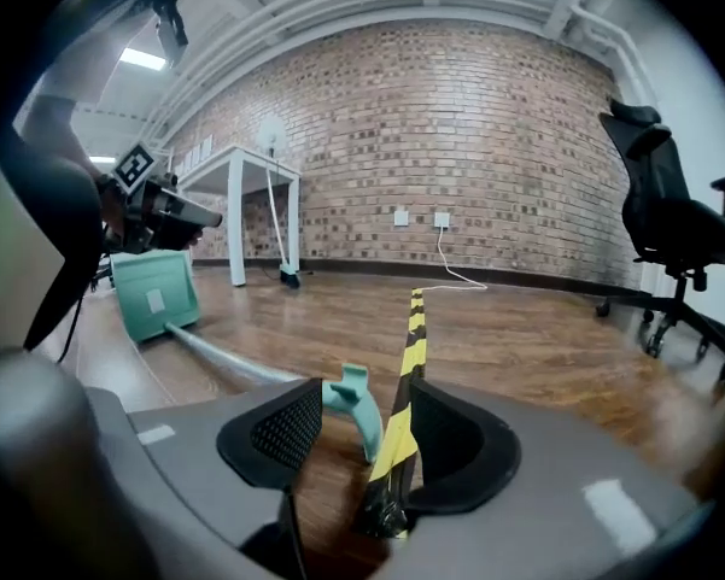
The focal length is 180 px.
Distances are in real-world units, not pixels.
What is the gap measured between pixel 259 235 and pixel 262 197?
34.3cm

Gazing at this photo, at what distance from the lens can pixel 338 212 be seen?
1.226 m

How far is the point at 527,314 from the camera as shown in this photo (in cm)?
52.8

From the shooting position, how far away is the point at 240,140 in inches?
51.54

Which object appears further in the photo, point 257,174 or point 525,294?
point 257,174

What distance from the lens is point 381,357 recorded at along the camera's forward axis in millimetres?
338

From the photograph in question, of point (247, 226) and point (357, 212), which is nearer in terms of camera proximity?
point (357, 212)

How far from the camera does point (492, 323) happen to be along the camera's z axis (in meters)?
0.467

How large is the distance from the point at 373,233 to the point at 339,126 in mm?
863

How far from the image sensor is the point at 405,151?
3.269ft

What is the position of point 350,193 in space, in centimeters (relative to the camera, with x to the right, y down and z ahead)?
(-8.4, -66.7, 116.9)

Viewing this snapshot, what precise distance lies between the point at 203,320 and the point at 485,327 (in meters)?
0.847

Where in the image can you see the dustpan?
[153,293]

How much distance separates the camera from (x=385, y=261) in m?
1.211

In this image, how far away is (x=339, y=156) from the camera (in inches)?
44.17

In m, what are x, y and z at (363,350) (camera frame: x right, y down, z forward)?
(0.002, 0.125, 0.364)

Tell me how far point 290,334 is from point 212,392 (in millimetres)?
217

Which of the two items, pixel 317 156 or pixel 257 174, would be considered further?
pixel 317 156
